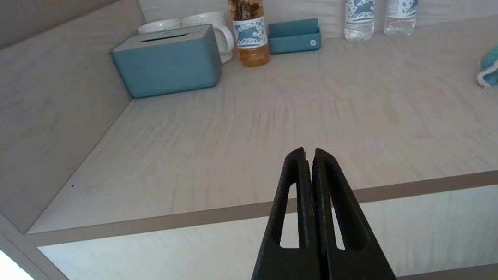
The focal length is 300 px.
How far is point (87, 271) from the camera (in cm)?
32.8
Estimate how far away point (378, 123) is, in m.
0.379
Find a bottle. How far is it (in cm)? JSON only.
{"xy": [251, 44], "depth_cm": 56.7}
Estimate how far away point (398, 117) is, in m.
0.383
